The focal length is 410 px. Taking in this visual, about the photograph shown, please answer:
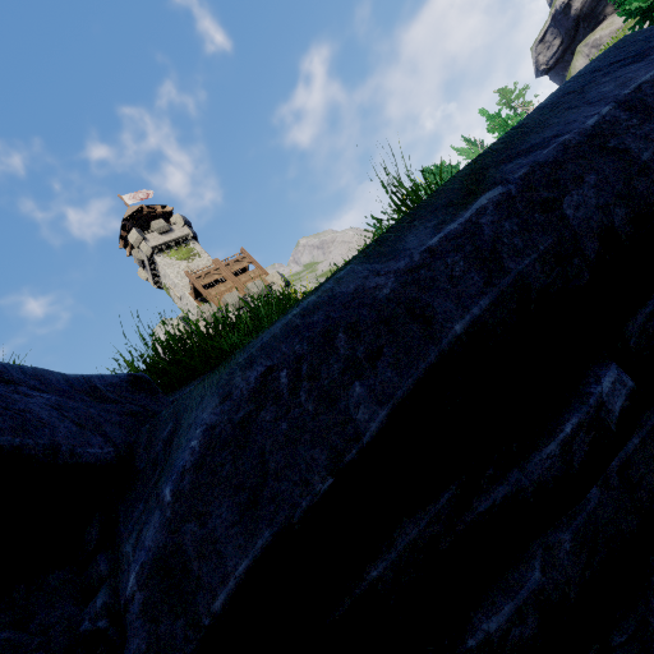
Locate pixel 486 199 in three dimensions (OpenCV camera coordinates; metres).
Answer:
(0.76, -0.60, 1.99)

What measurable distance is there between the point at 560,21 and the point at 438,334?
9345 cm

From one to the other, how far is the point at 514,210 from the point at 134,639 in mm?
2475

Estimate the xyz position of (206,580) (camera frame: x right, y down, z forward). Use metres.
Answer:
(-0.47, 1.00, 1.55)

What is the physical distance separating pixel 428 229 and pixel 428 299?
500 millimetres

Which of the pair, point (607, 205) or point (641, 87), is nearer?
point (607, 205)

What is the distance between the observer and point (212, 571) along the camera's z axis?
1.55 metres

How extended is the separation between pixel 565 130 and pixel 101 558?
10.9 ft

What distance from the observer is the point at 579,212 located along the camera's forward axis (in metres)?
1.89

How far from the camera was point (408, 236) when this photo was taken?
2.10 meters

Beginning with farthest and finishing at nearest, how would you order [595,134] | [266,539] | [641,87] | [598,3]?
[598,3] → [641,87] → [595,134] → [266,539]

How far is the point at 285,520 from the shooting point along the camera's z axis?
1.54 m

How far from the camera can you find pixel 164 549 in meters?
1.67

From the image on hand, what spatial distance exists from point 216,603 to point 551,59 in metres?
99.1

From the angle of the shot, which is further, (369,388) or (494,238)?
(494,238)

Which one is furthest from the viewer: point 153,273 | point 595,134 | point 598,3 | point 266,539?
point 598,3

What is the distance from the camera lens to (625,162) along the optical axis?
1.98m

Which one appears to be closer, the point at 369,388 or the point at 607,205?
the point at 369,388

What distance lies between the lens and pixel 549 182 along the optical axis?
2.01 m

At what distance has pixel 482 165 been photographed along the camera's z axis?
2.47 metres

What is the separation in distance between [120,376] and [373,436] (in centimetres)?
241

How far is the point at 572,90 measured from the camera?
2.84m

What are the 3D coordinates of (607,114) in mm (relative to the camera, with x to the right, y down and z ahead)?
(1477, -1111, 2226)
